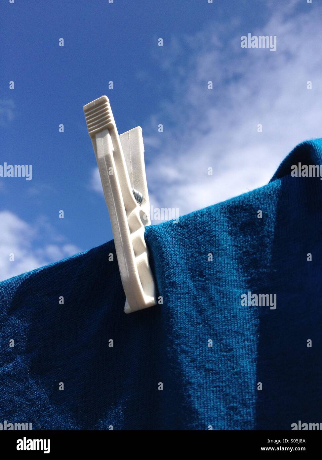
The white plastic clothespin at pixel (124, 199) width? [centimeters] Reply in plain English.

The real width of the white plastic clothespin at pixel (124, 199) is roughly 1.4 cm.

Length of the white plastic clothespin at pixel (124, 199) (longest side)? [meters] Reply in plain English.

Based on the photo, the length of the white plastic clothespin at pixel (124, 199) is estimated at 0.072 m.

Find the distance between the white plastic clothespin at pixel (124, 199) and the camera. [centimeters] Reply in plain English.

The white plastic clothespin at pixel (124, 199) appears at a camera distance of 20.7 cm.

